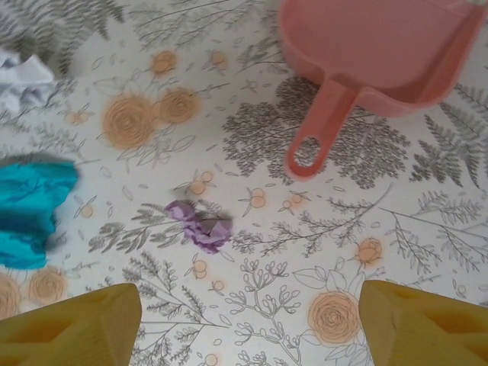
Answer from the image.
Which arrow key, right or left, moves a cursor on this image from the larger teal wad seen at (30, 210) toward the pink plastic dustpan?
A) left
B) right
B) right
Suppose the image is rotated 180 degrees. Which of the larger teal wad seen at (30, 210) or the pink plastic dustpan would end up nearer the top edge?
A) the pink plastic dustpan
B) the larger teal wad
B) the larger teal wad
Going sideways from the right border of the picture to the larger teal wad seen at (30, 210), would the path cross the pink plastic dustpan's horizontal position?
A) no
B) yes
B) yes
